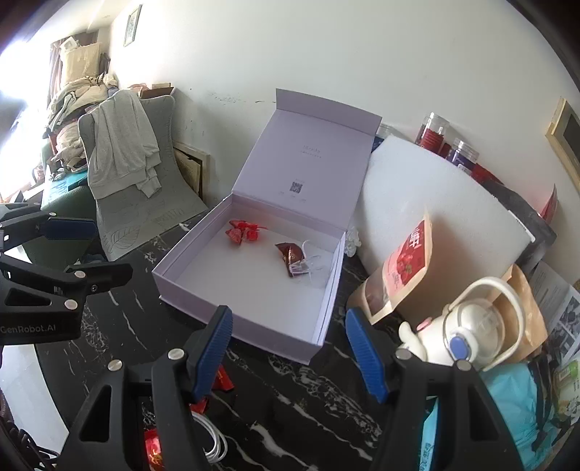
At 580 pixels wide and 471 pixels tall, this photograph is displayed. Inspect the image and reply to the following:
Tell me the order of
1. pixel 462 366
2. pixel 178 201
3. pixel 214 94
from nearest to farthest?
pixel 462 366 < pixel 214 94 < pixel 178 201

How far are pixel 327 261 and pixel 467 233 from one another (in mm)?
243

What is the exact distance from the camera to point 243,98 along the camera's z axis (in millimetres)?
648

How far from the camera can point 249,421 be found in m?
0.193

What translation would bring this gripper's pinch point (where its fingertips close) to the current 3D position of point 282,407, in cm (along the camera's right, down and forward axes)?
(-0.7, 14.6, 8.3)

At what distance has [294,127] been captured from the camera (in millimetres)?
414

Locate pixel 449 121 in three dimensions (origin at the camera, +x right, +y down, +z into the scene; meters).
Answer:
(0.371, -0.295, 0.346)

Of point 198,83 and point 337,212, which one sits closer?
point 337,212

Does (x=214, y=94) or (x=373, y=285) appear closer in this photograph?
(x=373, y=285)

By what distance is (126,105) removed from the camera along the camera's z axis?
1.889ft

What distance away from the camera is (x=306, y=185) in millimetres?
392

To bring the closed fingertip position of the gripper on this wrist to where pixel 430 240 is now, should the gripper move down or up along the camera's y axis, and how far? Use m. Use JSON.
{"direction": "up", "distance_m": 0.048}

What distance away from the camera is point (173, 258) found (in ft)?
0.924

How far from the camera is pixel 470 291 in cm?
17.6

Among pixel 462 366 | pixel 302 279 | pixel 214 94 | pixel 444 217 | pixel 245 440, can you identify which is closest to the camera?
pixel 462 366

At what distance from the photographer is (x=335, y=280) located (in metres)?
0.315

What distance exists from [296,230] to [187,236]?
194 millimetres

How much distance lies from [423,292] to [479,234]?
0.128 m

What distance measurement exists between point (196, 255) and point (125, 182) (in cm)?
67.8

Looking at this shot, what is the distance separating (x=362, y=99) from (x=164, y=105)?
0.817 m

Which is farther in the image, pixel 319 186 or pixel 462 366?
pixel 319 186

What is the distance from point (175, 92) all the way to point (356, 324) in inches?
49.79

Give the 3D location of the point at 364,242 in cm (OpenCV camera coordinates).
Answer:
(14.2, -1.5, 40.1)

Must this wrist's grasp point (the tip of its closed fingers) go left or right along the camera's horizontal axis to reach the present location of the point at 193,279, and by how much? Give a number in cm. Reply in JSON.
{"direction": "left", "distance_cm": 14.3}

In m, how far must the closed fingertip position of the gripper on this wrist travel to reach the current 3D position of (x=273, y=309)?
0.186

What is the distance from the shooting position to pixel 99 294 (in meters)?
0.249

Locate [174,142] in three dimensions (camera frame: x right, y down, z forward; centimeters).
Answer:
(-61.5, -58.6, 99.2)
